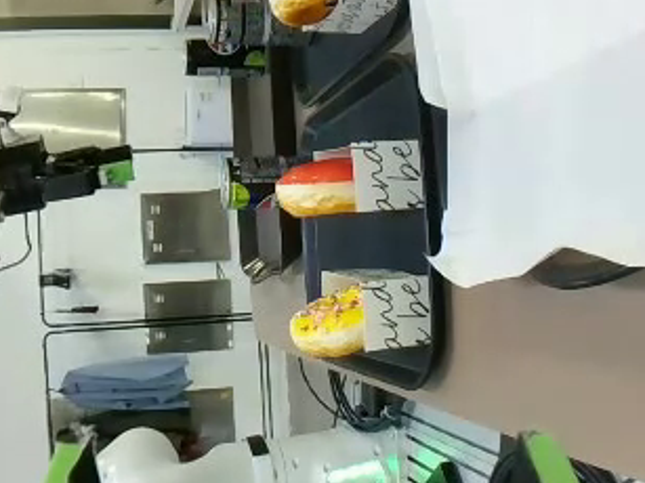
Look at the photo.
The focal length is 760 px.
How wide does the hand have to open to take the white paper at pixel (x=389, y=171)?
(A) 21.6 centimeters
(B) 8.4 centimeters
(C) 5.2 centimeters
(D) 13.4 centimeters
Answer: (C) 5.2 centimeters
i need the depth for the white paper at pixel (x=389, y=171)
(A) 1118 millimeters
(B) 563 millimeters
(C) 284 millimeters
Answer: (B) 563 millimeters
